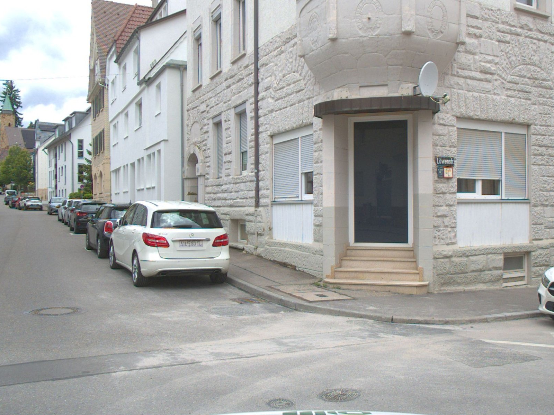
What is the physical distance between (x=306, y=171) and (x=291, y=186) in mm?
853

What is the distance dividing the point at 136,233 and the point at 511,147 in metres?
7.81

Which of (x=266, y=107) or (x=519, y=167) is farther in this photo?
(x=266, y=107)

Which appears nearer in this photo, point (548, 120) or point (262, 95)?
point (548, 120)

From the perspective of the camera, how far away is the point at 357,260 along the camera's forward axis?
10.6 meters

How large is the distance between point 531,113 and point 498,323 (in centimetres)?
545

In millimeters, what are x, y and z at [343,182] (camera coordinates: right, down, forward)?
(1272, -457, 10684)

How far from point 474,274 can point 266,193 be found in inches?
214

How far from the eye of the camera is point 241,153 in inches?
633

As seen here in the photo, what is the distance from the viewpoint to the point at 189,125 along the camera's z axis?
24.2 m

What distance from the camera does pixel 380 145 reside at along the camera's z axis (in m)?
10.8

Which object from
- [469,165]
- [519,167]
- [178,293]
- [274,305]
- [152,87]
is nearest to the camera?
[274,305]

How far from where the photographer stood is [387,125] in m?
10.7

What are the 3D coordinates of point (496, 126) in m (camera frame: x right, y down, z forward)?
(4.47, -1.57, 11.22)

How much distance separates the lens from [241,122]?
16.1 m

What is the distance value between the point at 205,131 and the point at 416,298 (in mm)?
11341

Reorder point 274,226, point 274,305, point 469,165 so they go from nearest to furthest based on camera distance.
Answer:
point 274,305 → point 469,165 → point 274,226

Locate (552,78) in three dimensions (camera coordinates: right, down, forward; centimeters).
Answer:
(597, -267, 1189)

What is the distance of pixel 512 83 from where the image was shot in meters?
11.3

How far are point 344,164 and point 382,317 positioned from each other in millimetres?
3679

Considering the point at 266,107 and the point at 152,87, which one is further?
the point at 152,87

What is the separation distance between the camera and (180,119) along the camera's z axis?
2407cm

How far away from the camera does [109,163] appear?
44287 mm
